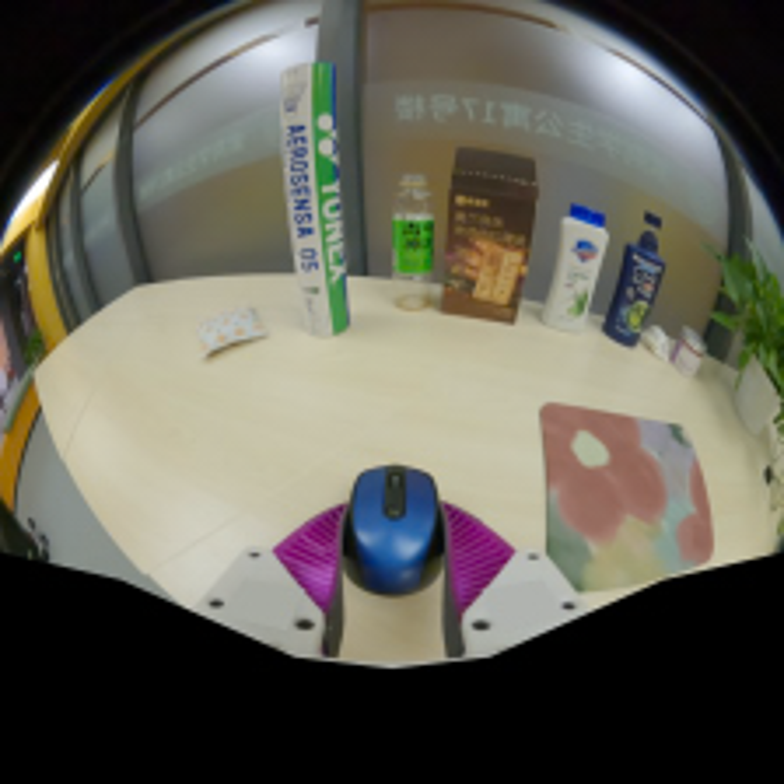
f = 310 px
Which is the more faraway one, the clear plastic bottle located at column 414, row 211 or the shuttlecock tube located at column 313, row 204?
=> the clear plastic bottle
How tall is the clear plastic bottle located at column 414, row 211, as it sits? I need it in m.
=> around 0.194 m
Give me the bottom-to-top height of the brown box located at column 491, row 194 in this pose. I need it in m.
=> around 0.243 m
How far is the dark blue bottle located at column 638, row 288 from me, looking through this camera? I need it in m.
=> around 0.337 m
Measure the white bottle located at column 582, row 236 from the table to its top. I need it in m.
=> around 0.186 m
